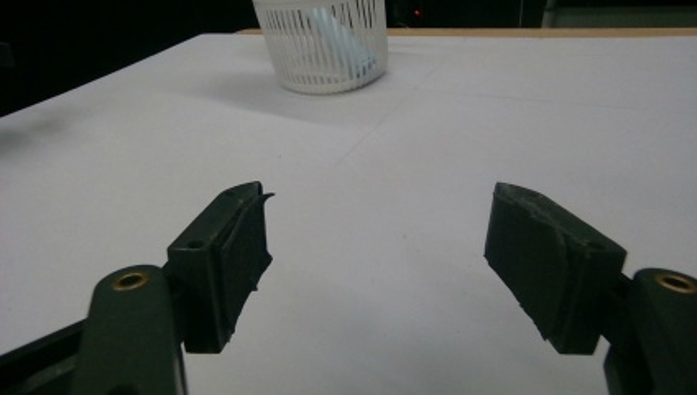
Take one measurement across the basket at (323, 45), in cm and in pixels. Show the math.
Physical size ≈ 12.0 cm
Edge pixels: (267, 47), (387, 47)
Size in the image = 387 − 267 = 120 px
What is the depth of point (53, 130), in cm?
40.5
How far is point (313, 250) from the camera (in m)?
0.196
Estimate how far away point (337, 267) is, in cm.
18.4
